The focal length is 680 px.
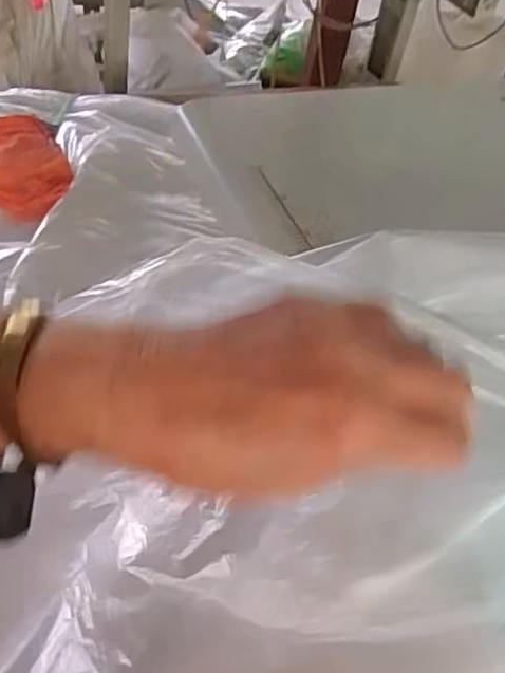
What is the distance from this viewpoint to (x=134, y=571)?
34.8 cm

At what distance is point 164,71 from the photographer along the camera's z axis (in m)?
1.996

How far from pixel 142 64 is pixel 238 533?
185.9 centimetres

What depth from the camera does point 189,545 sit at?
1.171ft

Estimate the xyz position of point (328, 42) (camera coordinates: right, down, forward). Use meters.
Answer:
(0.196, -0.804, 1.940)

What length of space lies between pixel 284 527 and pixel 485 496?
102 mm

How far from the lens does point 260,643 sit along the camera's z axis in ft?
0.978

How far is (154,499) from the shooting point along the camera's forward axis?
15.37 inches

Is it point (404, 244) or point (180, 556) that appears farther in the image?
point (404, 244)

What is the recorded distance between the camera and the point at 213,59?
82.46 inches

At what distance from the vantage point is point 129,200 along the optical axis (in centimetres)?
93.7

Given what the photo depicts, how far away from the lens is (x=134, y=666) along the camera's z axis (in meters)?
0.307

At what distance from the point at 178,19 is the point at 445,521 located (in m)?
1.837

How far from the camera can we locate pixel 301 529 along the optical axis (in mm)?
356

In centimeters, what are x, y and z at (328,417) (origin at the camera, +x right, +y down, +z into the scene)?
(2.3, 2.6, 21.7)

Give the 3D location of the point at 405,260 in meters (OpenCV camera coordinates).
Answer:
(0.093, -0.047, 0.443)

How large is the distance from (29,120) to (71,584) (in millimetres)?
869

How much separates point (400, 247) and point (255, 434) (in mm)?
257

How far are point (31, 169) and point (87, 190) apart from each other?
0.278 ft
